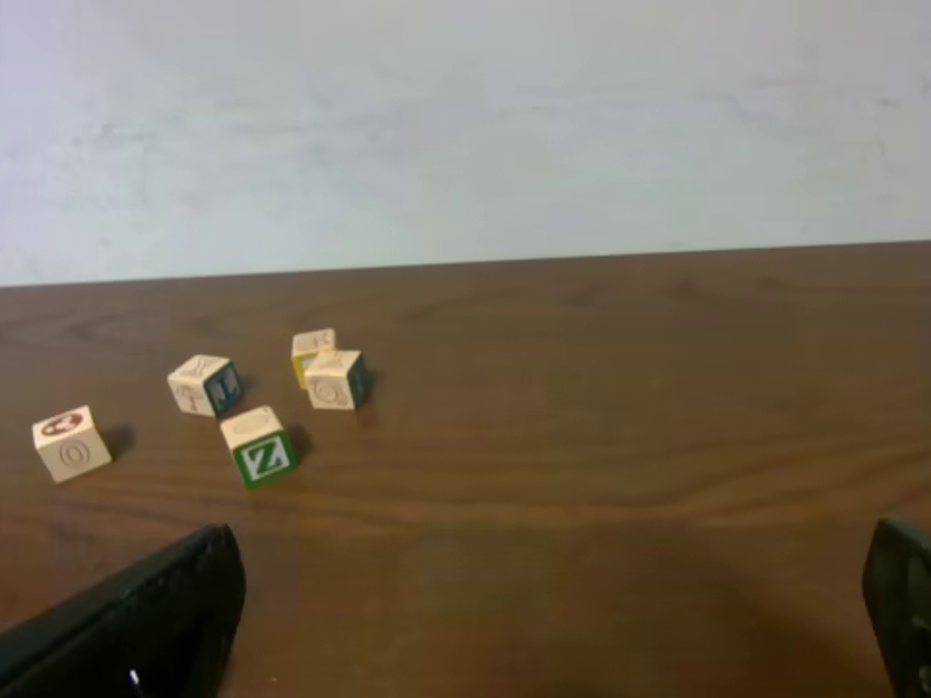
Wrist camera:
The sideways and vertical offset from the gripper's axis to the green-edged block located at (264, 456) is 16.1 cm to the left and 13.6 cm down.
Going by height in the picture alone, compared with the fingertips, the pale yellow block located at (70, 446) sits higher.
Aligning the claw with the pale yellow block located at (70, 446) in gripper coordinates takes 28.0 cm to the left and 13.6 cm down.
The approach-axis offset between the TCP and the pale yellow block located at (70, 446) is 23.7 cm.
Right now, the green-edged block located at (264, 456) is 31.1 cm from the gripper tips.
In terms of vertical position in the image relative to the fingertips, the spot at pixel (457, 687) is further down.
